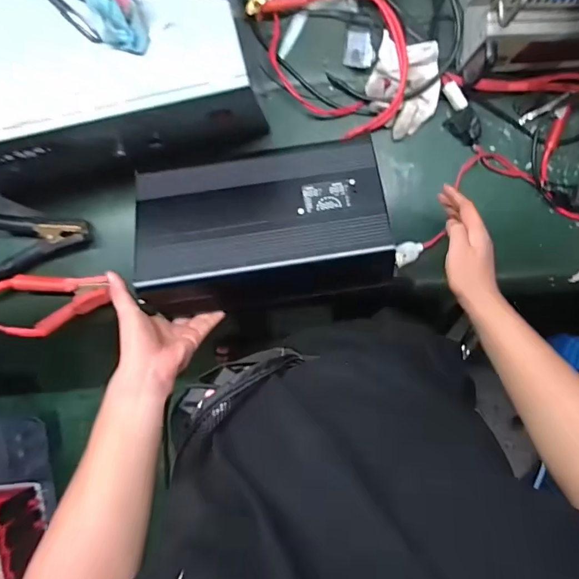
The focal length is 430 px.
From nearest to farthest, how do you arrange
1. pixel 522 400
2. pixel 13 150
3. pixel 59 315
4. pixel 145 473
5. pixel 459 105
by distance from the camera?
pixel 522 400 → pixel 145 473 → pixel 13 150 → pixel 459 105 → pixel 59 315

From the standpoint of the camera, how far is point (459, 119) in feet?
2.08

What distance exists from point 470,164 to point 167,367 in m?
0.53

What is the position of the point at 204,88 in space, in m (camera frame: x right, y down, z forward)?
(-0.085, -0.215, 0.474)

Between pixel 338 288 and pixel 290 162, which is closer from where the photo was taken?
pixel 290 162

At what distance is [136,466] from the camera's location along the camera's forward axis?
1.561ft

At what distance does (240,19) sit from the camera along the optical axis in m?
0.65

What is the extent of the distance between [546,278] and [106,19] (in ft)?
2.30

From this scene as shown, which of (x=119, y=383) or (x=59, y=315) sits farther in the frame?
(x=59, y=315)

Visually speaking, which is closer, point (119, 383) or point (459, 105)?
point (119, 383)

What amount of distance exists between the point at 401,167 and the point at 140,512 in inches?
22.42

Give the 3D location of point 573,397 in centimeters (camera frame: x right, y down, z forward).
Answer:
(27.2, 10.3, 38.1)

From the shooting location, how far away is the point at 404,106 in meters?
0.65

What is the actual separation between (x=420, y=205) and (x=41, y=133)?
1.642 ft

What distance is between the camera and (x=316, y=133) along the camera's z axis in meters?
0.69

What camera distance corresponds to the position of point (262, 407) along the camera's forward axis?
1.366 feet

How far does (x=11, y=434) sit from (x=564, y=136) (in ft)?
5.67

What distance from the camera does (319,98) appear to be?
2.203 ft

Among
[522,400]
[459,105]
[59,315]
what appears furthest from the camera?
[59,315]

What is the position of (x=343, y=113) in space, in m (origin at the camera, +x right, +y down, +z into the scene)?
(0.090, -0.277, 0.666)

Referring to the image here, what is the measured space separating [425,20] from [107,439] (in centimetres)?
71.0

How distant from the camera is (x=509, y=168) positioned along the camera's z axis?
643 millimetres

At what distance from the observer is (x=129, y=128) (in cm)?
57.3
